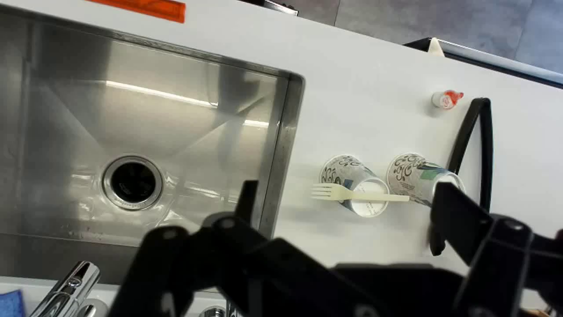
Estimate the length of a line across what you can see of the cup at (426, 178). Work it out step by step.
Real size ~ 6.9 cm
Edges: (417, 202), (433, 162)
Apparent size = sqrt((433 - 417)**2 + (202 - 162)**2) = 43 px
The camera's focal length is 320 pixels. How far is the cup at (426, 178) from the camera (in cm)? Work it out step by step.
Distance from the camera = focal length * real size / apparent size = 320 * 6.9 / 43 = 51.3 cm
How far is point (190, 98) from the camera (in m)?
0.558
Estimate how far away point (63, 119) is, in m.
0.549
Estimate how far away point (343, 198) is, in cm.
46.1
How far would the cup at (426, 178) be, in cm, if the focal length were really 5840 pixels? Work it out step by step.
Distance from the camera = focal length * real size / apparent size = 5840 * 6.9 / 43 = 937.1 cm
